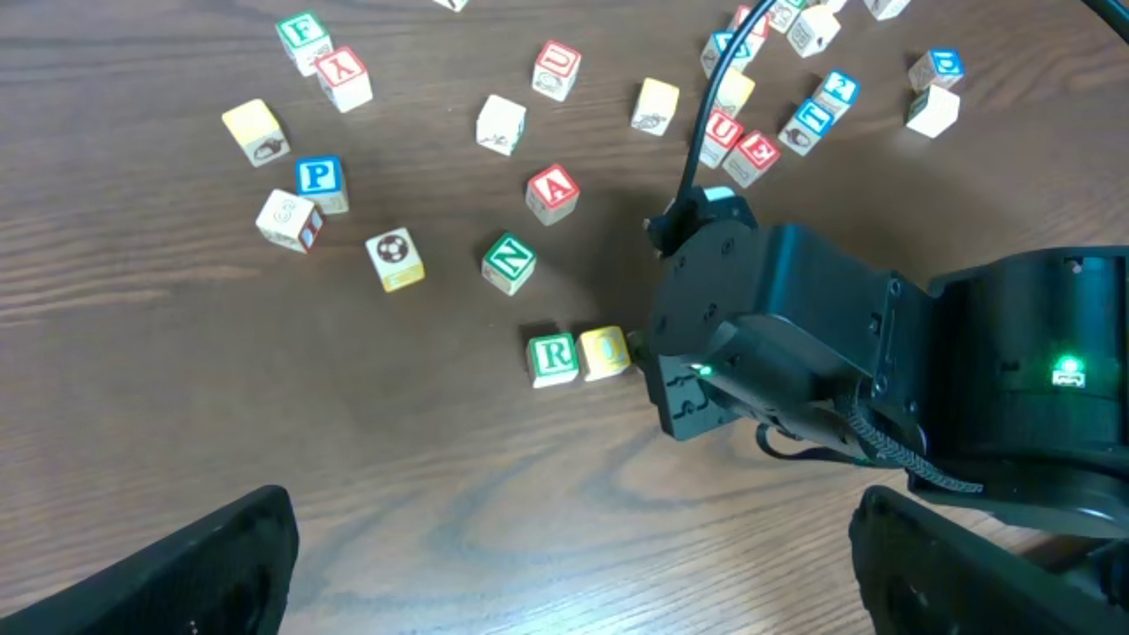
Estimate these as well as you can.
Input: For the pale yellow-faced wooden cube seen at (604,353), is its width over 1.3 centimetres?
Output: yes
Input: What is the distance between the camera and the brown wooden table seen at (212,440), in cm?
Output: 36.8 centimetres
